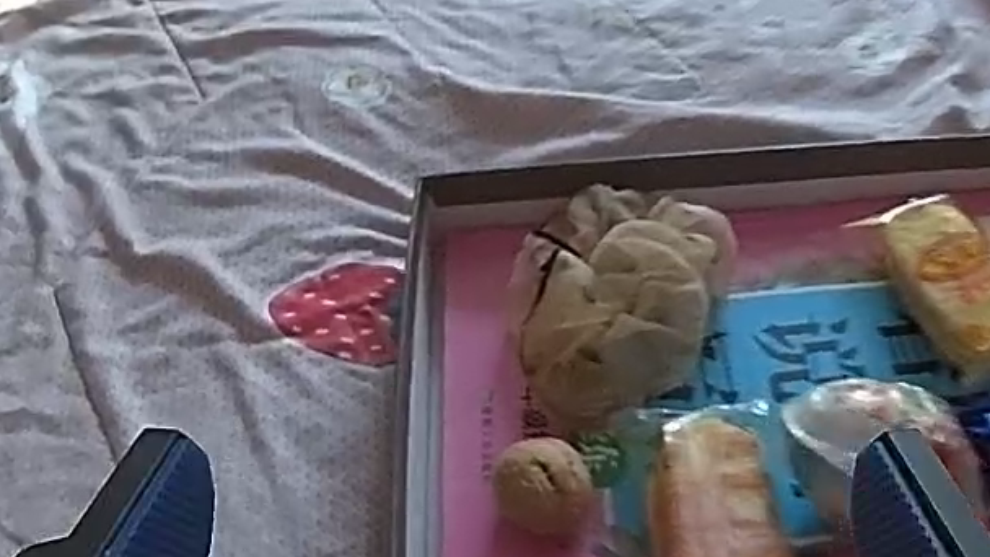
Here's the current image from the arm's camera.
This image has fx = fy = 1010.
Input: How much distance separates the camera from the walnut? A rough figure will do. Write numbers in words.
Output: Thirty-one centimetres.
